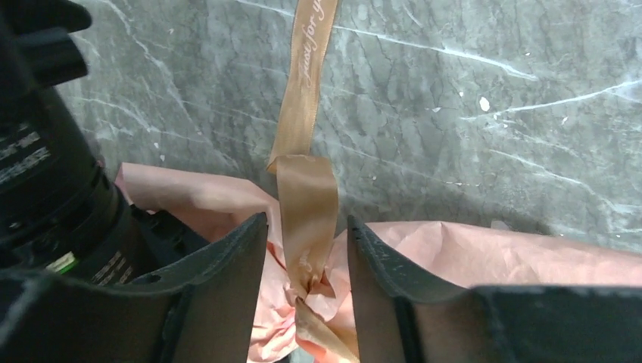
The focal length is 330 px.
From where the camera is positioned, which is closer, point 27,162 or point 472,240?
point 27,162

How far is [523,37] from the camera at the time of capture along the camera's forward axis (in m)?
0.197

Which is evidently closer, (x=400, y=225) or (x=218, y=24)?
(x=400, y=225)

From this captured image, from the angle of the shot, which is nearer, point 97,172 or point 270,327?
point 97,172

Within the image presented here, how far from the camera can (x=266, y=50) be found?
22.8 centimetres

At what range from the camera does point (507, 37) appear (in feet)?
0.653

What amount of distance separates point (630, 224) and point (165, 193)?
0.881 feet

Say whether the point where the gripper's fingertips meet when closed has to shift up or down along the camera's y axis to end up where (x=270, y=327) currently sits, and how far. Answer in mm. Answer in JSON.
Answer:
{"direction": "down", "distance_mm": 73}

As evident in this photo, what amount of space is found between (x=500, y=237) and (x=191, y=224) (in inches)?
6.73

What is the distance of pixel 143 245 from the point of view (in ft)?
0.448

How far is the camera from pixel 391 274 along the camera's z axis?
8.1 cm

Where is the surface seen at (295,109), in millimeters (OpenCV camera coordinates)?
(-17, -51, 225)

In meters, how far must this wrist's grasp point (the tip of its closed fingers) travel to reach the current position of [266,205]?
0.039

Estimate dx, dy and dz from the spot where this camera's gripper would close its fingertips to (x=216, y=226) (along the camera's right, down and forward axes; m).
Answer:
(-0.053, 0.007, 0.037)

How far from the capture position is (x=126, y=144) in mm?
251

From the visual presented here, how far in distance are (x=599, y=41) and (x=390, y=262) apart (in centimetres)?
20.5

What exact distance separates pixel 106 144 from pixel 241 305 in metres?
0.216

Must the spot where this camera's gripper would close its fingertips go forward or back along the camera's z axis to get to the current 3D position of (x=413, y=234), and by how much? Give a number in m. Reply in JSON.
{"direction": "forward", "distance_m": 0.033}

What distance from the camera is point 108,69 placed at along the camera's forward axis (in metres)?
0.252

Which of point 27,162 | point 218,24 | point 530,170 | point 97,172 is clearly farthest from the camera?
point 218,24

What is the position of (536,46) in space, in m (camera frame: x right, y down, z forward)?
(0.131, -0.083, 0.196)

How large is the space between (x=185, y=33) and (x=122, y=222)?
17.5 cm

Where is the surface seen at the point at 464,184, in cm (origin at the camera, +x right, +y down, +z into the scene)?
(9.2, 0.0, 20.7)

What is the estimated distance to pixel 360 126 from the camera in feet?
0.714

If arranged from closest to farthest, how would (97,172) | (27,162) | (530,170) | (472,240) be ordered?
1. (27,162)
2. (97,172)
3. (472,240)
4. (530,170)

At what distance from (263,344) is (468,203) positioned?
15.9cm

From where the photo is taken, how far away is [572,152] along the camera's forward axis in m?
0.195
